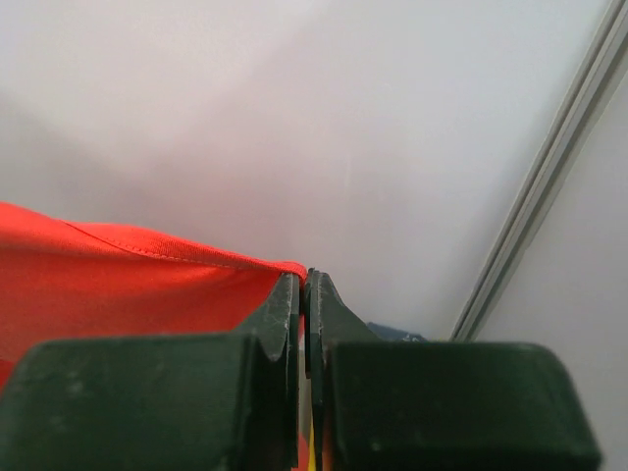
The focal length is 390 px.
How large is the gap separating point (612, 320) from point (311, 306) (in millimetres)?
397

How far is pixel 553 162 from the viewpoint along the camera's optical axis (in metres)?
0.464

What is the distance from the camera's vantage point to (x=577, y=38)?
16.13 inches

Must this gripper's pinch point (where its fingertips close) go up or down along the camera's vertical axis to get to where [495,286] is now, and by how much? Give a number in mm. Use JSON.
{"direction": "down", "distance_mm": 62}

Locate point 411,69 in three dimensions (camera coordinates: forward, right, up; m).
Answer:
(0.440, 0.111, 0.191)

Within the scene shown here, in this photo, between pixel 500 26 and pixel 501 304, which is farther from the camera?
pixel 501 304

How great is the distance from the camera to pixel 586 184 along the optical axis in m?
0.425

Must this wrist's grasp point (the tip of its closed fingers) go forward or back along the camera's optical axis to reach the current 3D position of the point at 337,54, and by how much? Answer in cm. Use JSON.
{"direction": "forward", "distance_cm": 28.6}

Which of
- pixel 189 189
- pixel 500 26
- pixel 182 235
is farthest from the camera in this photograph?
pixel 182 235

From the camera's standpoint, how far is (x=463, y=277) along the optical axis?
0.633 meters

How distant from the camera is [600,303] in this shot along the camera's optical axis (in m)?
0.388

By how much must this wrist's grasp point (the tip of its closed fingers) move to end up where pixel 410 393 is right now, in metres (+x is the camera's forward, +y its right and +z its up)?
(-0.118, 0.011, 0.005)

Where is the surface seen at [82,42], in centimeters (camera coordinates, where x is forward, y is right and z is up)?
(44.6, -27.3, 22.6)

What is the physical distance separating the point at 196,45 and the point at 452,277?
50.4 centimetres

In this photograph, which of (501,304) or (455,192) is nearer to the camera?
(455,192)

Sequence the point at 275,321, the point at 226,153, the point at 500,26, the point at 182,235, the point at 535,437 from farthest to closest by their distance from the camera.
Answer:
the point at 182,235 → the point at 226,153 → the point at 500,26 → the point at 275,321 → the point at 535,437

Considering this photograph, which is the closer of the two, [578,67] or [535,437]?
[535,437]

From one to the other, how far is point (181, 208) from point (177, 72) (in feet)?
0.668

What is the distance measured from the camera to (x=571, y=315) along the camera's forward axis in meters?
0.428

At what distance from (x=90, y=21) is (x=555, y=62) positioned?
0.526 meters

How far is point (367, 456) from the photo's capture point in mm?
29

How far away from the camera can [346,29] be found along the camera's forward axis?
16.55 inches

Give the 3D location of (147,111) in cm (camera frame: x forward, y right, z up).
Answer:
(49.2, -21.6, 15.9)

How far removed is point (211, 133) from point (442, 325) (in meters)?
0.522

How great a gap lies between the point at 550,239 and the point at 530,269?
56 mm

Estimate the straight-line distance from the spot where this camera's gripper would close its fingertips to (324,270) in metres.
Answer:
0.497

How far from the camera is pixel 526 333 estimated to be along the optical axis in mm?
515
